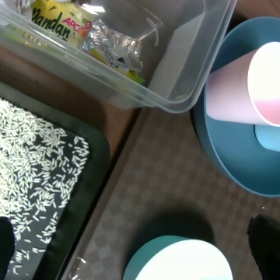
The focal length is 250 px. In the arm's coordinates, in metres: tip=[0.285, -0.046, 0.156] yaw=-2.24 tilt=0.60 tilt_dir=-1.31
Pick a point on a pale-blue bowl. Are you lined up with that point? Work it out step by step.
Pale-blue bowl: pixel (181, 263)
Spot straight below the gripper: (64, 176)
Gap right in the image ≈ 0.106 m
Gap up in the image ≈ -0.082 m
Image right, in the arm's axes = (cos(yaw), sin(yaw)) = (cos(-2.24), sin(-2.24)) = (-0.620, -0.784)
Image up, in the arm's axes = (-sin(yaw), cos(yaw)) = (0.784, -0.620)
Move = gap right × image right + gap up × image up = 0.106 × (-0.620, -0.784) + (-0.082) × (0.784, -0.620) = (-0.130, -0.032) m
Target = tip + move = (0.285, -0.046) + (-0.130, -0.032) = (0.155, -0.078) m
Distance to move = √((-0.130)² + (-0.032)²) = 0.134 m
Lined up (within 0.02 m)? 0.134 ≥ 0.02, so no
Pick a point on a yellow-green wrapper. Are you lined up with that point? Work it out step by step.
Yellow-green wrapper: pixel (61, 28)
Spot straight below the gripper: (64, 176)
Gap right in the image ≈ -0.006 m
Gap up in the image ≈ 0.140 m
Image right, in the arm's axes = (cos(yaw), sin(yaw)) = (cos(-2.24), sin(-2.24)) = (-0.620, -0.784)
Image up, in the arm's axes = (-sin(yaw), cos(yaw)) = (0.784, -0.620)
Move = gap right × image right + gap up × image up = -0.006 × (-0.620, -0.784) + 0.140 × (0.784, -0.620) = (0.113, -0.082) m
Target = tip + move = (0.285, -0.046) + (0.113, -0.082) = (0.398, -0.128) m
Distance to move = √(0.113² + (-0.082)²) = 0.140 m
Lined up (within 0.02 m)? 0.140 ≥ 0.02, so no
